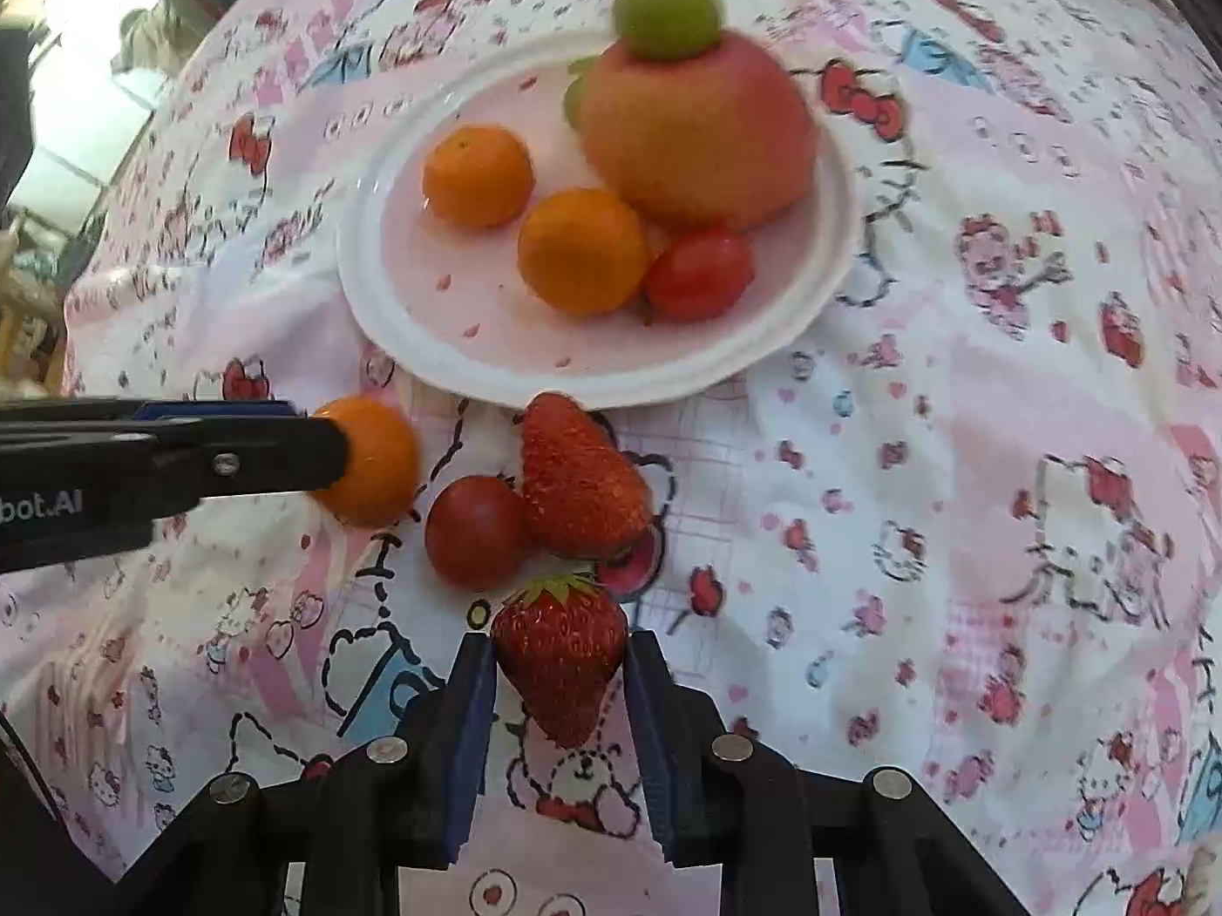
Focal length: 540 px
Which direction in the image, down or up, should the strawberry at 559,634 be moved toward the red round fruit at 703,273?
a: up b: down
a
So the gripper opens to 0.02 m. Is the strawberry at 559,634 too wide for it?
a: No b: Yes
b
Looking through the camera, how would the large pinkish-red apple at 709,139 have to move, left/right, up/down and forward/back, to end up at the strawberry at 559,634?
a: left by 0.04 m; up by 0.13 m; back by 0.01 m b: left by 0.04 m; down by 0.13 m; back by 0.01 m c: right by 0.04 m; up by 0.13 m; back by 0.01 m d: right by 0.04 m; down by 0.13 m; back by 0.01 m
b
